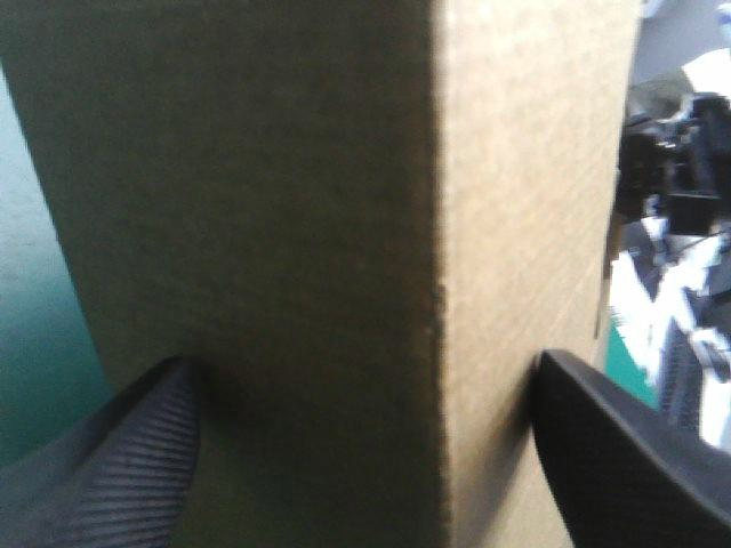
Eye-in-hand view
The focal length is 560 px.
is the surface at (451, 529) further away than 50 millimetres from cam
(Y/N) Y.
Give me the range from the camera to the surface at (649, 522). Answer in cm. 8 centimetres from the camera.
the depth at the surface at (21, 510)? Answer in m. 0.07 metres.
